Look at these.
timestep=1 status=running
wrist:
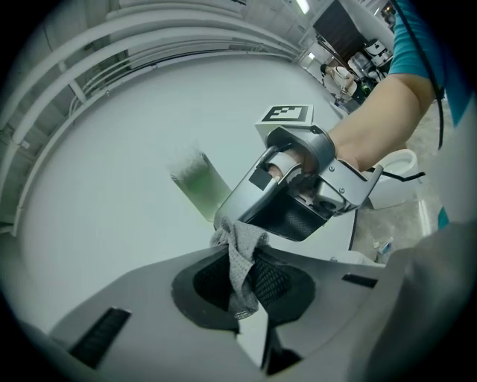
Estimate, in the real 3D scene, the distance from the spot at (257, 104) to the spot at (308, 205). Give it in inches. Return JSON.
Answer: {"result_in": 38.5}
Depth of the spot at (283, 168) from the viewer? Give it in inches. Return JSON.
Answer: {"result_in": 4.1}
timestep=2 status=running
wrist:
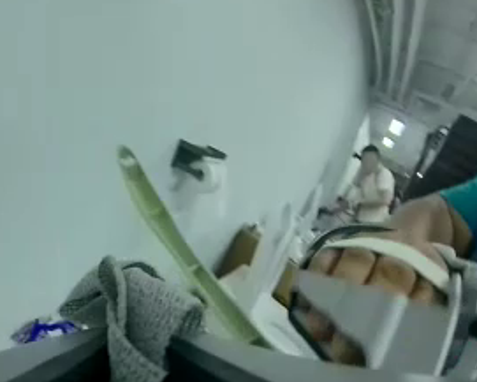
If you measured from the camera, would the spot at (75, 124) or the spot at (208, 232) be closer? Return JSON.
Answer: {"result": "spot at (75, 124)"}
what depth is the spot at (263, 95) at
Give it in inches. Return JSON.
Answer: {"result_in": 48.4}
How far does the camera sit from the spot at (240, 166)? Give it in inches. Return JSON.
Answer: {"result_in": 53.0}
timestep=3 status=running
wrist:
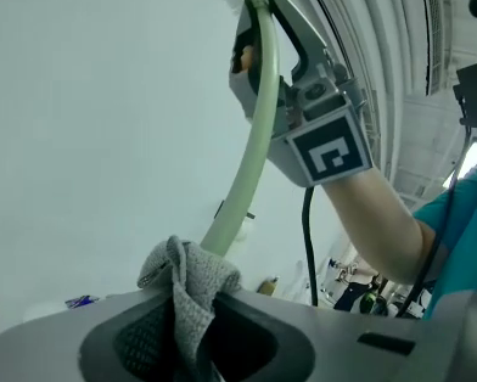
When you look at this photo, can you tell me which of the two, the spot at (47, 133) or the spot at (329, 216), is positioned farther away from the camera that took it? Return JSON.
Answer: {"result": "spot at (329, 216)"}
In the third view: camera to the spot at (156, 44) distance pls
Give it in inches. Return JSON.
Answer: {"result_in": 18.3}
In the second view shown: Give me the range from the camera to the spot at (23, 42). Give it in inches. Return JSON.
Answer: {"result_in": 13.1}
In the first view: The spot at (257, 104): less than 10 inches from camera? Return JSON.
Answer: {"result": false}
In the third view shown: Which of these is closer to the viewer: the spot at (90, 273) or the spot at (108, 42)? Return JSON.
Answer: {"result": "spot at (108, 42)"}
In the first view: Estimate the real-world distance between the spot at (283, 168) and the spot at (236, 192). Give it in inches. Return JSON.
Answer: {"result_in": 2.0}
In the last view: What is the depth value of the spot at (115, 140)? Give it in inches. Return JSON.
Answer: {"result_in": 18.5}
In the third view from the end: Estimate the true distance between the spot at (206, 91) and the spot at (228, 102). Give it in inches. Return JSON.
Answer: {"result_in": 7.3}
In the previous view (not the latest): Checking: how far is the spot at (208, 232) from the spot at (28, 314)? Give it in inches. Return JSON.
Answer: {"result_in": 36.9}
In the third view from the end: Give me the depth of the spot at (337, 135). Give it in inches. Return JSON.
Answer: {"result_in": 4.0}
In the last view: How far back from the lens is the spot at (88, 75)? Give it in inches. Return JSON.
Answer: {"result_in": 13.9}
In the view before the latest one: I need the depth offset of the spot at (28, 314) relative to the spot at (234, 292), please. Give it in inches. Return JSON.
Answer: {"result_in": -28.3}
